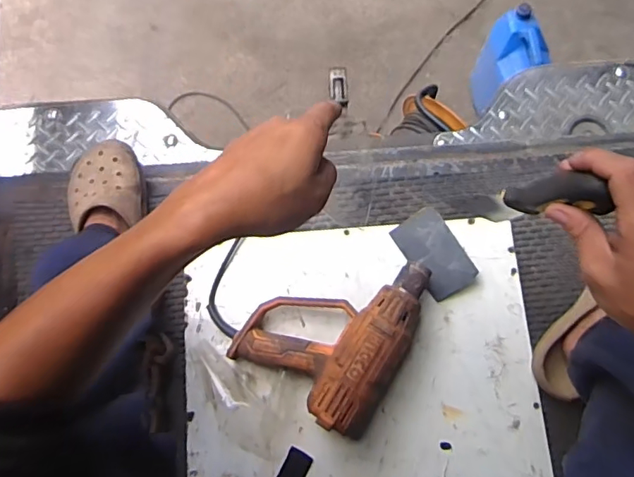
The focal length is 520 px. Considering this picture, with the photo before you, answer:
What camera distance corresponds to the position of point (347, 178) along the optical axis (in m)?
0.768

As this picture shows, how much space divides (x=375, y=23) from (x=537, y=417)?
1855 millimetres

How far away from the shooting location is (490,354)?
2.292 feet

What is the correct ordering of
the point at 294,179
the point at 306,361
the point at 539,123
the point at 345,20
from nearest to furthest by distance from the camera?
1. the point at 294,179
2. the point at 306,361
3. the point at 539,123
4. the point at 345,20

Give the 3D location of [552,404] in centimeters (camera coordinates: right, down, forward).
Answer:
(30.1, 21.2, 67.0)

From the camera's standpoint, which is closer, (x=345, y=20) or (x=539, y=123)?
(x=539, y=123)

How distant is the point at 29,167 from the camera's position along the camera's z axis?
3.195 feet

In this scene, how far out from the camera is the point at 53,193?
81.8cm

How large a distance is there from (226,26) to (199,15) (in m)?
0.118

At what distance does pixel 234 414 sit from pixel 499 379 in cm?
35.4

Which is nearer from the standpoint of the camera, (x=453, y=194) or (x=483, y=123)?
(x=453, y=194)

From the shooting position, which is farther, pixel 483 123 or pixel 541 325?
pixel 483 123

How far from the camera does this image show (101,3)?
6.652ft

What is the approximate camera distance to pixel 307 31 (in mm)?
1851

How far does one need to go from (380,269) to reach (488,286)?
0.149 metres

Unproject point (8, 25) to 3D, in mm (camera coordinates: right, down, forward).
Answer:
(-1180, -815, 1993)

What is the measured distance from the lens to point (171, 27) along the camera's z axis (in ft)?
5.533

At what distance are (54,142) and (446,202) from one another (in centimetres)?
71.4

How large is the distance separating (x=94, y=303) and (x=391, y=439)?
1.634 ft

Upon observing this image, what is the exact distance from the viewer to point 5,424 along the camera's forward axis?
305mm

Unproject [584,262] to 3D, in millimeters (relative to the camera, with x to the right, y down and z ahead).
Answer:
(173, 15, 337)

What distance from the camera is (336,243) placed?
740 millimetres

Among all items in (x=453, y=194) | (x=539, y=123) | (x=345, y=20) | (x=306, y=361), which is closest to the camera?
(x=306, y=361)
